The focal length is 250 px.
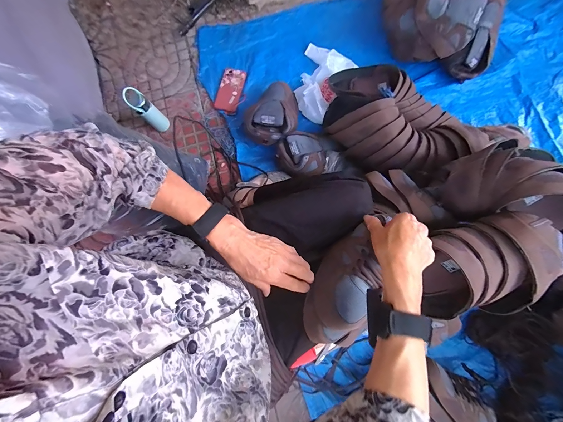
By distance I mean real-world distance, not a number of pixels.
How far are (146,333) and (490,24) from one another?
1202mm

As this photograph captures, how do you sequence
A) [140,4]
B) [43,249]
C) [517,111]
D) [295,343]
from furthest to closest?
[140,4], [517,111], [295,343], [43,249]

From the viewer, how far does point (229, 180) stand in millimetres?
796

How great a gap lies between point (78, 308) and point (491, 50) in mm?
1192

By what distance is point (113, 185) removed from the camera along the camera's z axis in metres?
0.280

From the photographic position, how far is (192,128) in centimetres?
85.6

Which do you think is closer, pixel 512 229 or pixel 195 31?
pixel 512 229

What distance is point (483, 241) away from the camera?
39.9cm

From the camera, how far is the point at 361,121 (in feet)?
2.182

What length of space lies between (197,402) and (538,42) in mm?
1491

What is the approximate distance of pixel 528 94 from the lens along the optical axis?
89.4cm

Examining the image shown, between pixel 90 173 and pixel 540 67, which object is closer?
pixel 90 173

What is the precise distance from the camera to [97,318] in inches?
7.36

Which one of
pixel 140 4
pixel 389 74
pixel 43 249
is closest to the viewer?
pixel 43 249

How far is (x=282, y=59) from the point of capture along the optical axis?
0.929 meters

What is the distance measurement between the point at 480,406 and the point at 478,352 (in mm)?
186

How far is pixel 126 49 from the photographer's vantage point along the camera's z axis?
0.944 m

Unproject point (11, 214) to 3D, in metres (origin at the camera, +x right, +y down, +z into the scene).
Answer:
(-0.198, 0.002, 0.180)

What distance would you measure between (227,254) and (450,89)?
3.309ft

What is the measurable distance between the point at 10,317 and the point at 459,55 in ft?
3.779

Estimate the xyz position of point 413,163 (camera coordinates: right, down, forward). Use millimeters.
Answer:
(347, -124, 648)

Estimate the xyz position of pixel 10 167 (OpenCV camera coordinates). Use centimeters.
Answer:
(-21.1, -3.4, 19.2)

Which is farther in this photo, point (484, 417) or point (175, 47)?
point (175, 47)
